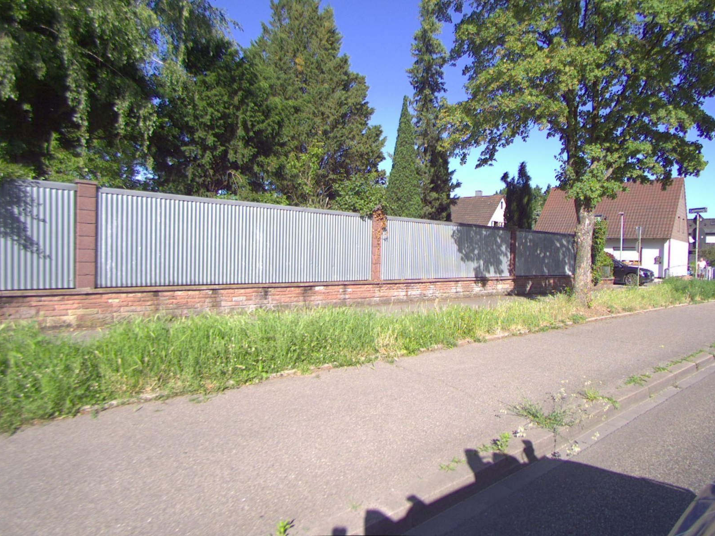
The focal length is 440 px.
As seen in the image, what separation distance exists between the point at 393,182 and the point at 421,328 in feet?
21.1

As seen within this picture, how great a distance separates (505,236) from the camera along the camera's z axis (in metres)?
14.6

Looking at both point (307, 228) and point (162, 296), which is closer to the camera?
point (162, 296)

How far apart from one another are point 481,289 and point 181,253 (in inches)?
359

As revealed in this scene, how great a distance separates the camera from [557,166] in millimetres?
11352

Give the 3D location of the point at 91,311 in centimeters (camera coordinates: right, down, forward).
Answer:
(-424, 67, 721)

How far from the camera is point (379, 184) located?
37.2 feet

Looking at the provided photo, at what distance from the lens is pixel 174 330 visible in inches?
201

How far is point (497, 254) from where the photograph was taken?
1429 cm

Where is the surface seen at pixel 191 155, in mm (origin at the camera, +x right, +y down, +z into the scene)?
(-3739, -2440, 10034)

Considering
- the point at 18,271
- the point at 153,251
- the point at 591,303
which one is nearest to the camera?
the point at 18,271

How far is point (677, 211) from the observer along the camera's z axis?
32428 millimetres

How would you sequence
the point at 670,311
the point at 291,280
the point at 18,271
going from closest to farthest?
the point at 18,271 < the point at 291,280 < the point at 670,311

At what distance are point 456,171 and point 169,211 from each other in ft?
27.8

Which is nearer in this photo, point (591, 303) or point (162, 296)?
point (162, 296)

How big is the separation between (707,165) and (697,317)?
367 cm

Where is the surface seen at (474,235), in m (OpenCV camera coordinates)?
(3.58, -0.96, 13.48)

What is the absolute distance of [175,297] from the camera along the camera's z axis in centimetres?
802

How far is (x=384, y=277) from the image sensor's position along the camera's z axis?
11.2m

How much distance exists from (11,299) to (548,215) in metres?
39.6

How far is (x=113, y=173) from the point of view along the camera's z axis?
982 inches

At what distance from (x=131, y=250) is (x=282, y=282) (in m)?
2.91

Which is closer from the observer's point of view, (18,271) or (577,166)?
(18,271)
